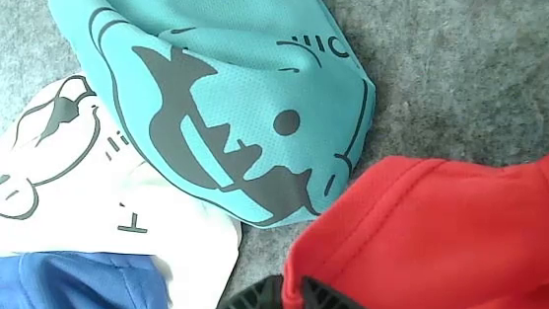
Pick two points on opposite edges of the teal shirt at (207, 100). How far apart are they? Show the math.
True span ≈ 12.1 cm
Endpoints: (103, 100), (374, 100)
Span in the image = 374 - 103 = 271 px
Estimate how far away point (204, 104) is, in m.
0.163
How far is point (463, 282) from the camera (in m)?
0.157
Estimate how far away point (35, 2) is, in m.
0.302
